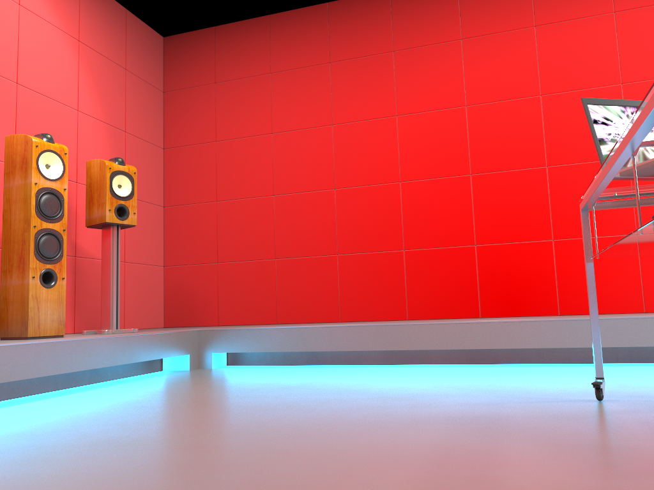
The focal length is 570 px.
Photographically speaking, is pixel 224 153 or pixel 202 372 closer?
pixel 202 372

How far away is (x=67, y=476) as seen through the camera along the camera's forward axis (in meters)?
1.21

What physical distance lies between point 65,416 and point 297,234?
2.55m

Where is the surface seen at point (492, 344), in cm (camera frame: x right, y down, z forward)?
(89, 54, 306)

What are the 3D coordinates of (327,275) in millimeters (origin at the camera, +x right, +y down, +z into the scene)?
(7, 231, 4224)

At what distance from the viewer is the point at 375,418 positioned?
1739mm

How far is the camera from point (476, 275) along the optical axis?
3892 mm

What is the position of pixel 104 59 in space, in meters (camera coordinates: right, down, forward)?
(-1.63, -1.36, 4.15)

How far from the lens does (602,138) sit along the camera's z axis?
1.75 m

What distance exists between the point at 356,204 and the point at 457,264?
34.0 inches

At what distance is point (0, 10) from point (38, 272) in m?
1.67

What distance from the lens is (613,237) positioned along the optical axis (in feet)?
12.0

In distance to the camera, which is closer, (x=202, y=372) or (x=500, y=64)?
(x=202, y=372)

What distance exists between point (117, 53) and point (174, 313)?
2.07m

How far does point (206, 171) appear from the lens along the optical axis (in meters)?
4.64

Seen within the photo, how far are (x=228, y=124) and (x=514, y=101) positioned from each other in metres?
2.21

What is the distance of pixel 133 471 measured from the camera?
1235 mm

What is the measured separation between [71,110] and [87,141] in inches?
9.1

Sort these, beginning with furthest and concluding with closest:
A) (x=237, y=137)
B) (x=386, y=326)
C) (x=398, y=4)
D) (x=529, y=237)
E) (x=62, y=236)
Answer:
(x=237, y=137) > (x=398, y=4) > (x=529, y=237) > (x=386, y=326) > (x=62, y=236)

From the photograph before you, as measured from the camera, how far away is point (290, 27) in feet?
14.9

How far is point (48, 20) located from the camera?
3.66 metres

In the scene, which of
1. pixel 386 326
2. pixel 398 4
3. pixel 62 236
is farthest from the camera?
pixel 398 4

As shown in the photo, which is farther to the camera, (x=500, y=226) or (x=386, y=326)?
(x=500, y=226)
